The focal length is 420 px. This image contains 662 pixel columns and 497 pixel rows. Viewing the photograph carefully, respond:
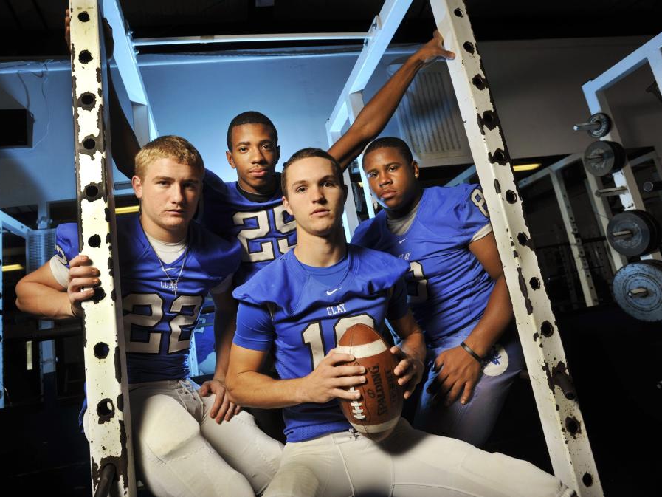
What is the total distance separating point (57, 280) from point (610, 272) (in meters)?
7.61

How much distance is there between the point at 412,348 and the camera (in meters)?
1.30

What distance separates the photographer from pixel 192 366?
332cm

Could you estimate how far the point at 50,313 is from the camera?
1144 millimetres

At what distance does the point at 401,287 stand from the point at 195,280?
2.23 feet

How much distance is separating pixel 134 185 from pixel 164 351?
0.54 m

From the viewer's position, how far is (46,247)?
12.1ft

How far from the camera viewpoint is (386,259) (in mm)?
1361

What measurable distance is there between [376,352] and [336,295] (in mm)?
230

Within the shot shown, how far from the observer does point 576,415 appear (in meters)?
1.07

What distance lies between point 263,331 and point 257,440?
37cm

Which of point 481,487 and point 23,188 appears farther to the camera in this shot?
point 23,188

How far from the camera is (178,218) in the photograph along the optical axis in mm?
1266

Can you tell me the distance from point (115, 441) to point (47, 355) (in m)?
3.44

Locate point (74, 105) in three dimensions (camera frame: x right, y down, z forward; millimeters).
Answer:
(-610, -341, 999)

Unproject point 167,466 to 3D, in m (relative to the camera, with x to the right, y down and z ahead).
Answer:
(-0.42, 0.56, 1.07)

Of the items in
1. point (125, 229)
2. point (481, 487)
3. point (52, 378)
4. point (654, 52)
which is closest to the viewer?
point (481, 487)

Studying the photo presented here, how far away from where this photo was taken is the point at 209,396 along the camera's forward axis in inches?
55.5

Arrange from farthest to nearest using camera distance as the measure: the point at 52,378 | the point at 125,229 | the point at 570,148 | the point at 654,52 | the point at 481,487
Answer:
the point at 570,148
the point at 52,378
the point at 654,52
the point at 125,229
the point at 481,487

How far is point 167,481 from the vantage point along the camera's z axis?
1.07 m

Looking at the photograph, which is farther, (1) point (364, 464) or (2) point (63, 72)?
(2) point (63, 72)

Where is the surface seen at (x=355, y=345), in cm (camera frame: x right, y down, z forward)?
(6, 25, 106)

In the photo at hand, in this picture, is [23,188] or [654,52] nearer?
[654,52]
